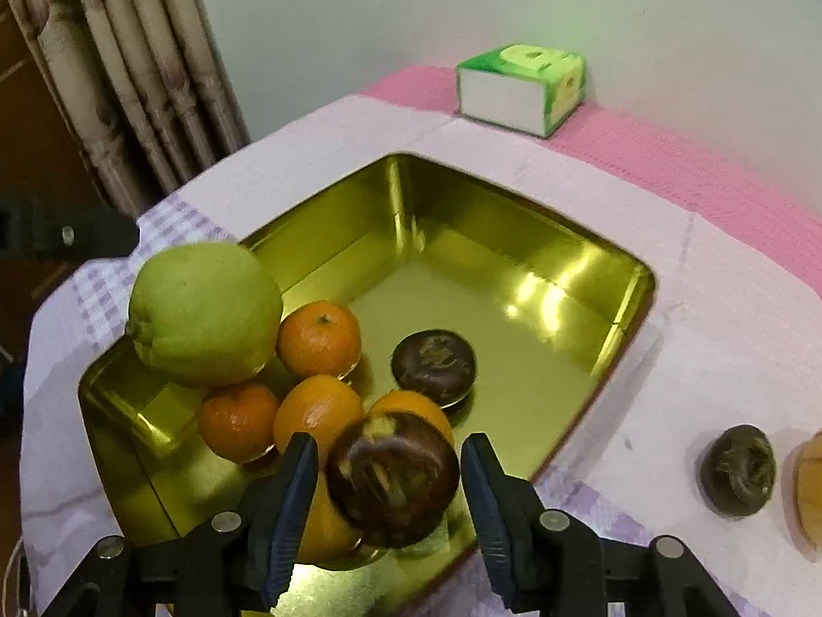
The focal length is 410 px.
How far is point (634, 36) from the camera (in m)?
0.269
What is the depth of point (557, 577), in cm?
6.0
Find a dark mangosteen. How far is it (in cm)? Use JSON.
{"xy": [392, 489], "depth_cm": 9.9}
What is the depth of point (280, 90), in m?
0.756
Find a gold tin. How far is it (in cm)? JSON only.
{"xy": [523, 281], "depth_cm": 22.2}
